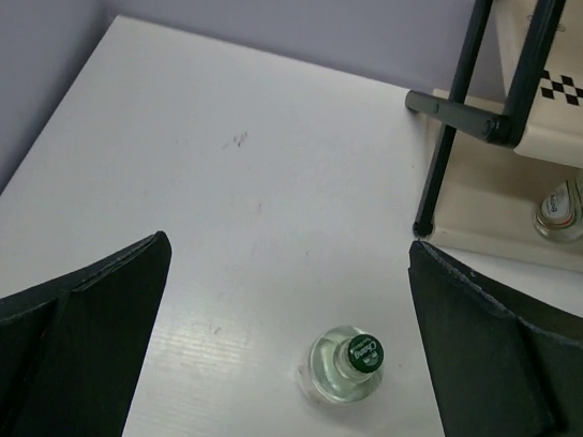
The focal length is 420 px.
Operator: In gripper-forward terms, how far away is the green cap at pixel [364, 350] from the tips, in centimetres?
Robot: 2.7 centimetres
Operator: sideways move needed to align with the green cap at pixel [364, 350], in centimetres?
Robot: Right: 4.9 centimetres
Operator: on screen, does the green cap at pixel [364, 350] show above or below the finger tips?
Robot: Below
